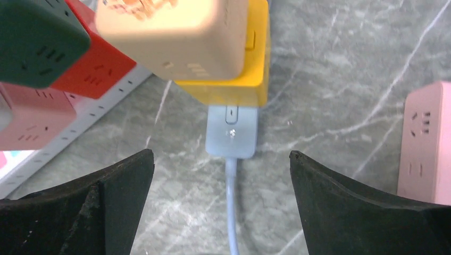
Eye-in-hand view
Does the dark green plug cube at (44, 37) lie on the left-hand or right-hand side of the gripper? left
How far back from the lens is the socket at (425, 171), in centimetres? 16.2 centimetres
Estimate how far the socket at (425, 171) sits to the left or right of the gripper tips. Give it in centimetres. right by 14.4 centimetres
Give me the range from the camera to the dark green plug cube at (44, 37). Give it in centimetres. 13.5 centimetres
